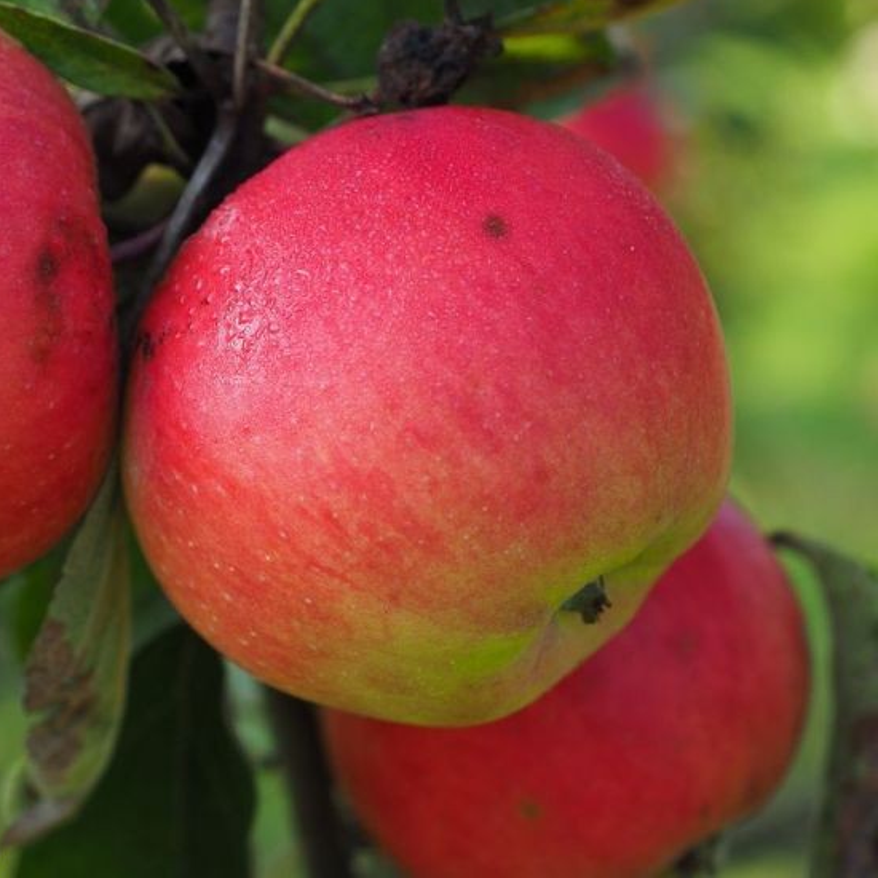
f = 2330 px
* **lens-to-small distant apple at (631, 133) distance (centimeters):** 63.0
* **more remote of the leaf at (79, 669) and the ripe apple at (425, 414):** leaf
* **distance the twig at (182, 216) to the leaf at (79, 669) (centimeters):** 5.7
